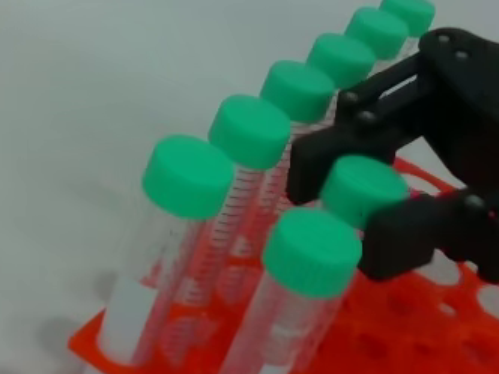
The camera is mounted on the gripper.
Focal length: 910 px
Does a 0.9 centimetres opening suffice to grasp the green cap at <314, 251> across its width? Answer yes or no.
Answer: no
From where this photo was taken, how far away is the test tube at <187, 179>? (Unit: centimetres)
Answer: 21.0 centimetres
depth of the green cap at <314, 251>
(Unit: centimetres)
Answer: 20.2 centimetres
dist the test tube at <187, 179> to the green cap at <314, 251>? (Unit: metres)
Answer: 0.033 metres
